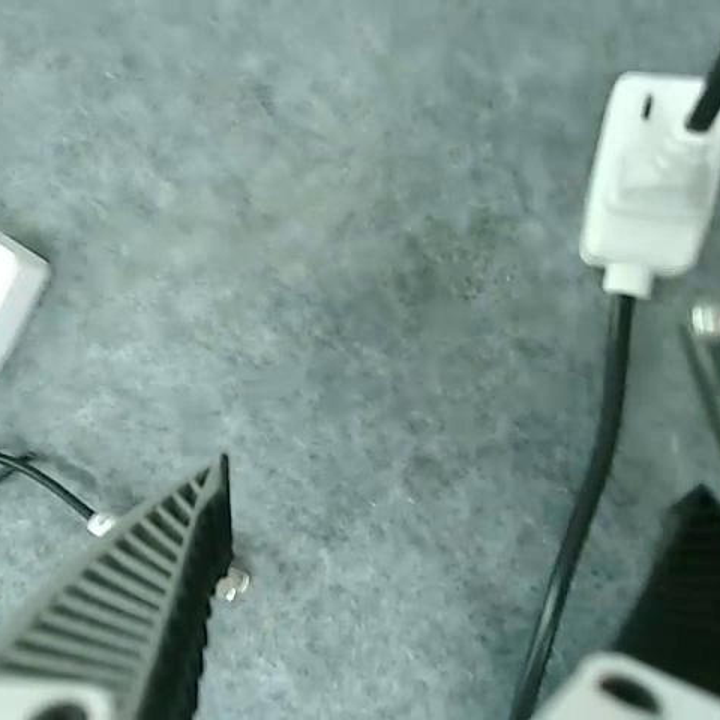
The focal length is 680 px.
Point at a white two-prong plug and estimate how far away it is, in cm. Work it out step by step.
Position in the image: (657, 171)
Endpoints: (630, 295), (678, 76)
Span in the image = √((678 − 630)² + (295 − 76)²) = 224 px
True span ≈ 5.9 cm
Distance = focal length × true span / span in the image = 680 × 5.9 / 224 = 17.9 cm
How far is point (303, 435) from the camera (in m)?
0.21
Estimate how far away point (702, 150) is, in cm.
17.7
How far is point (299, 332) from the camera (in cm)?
21.9
